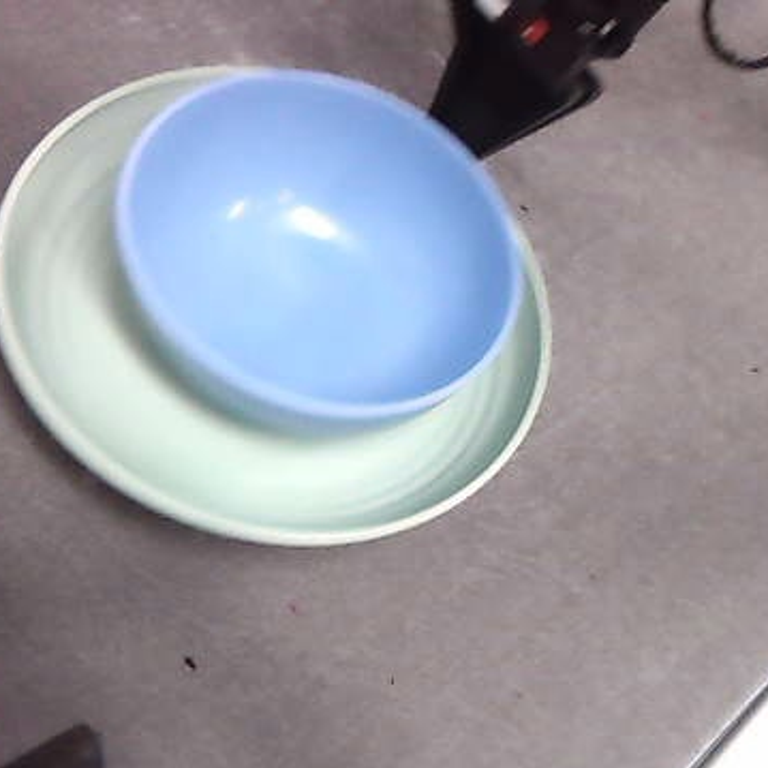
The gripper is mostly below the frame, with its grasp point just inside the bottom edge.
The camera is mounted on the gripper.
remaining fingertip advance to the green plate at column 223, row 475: 25.0 cm
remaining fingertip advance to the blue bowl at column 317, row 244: 32.8 cm
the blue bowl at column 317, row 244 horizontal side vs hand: Left
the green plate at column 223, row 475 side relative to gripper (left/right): Left
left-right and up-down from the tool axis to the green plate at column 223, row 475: 9.4 cm to the left, then 4.6 cm down
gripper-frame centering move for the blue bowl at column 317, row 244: 6.5 cm to the left, then 3.3 cm up
